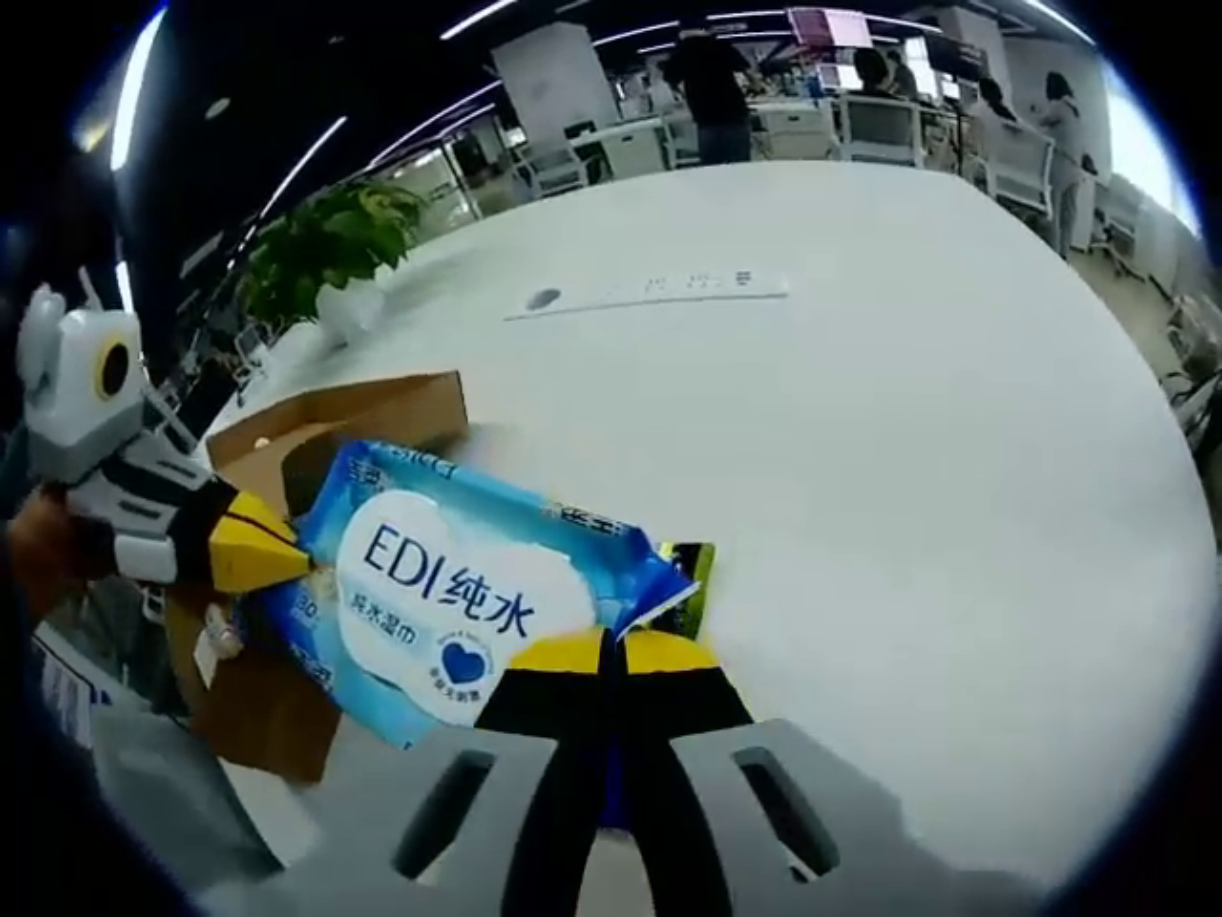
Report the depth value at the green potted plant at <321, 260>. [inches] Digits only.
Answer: 18.4
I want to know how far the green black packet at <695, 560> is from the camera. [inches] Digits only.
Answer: 6.7
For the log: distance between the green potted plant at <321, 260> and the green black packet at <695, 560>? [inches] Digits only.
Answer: 27.0
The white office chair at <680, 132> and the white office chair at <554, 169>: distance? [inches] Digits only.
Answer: 41.1
